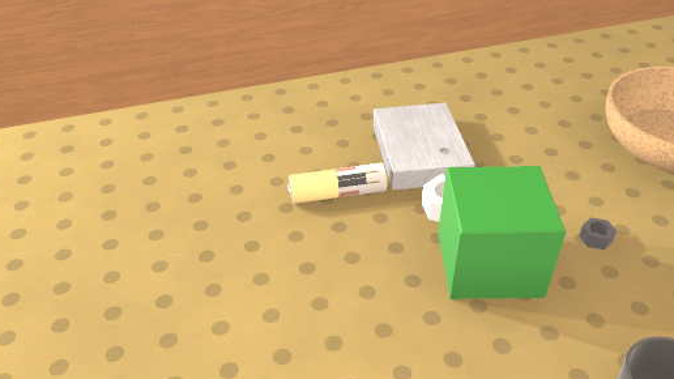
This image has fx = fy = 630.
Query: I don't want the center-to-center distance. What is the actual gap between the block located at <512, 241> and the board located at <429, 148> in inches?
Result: 2.0 inches
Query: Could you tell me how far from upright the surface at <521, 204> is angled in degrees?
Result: 90°
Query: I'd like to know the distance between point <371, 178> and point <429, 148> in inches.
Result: 2.2 inches
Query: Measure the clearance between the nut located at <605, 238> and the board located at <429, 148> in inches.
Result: 3.4 inches
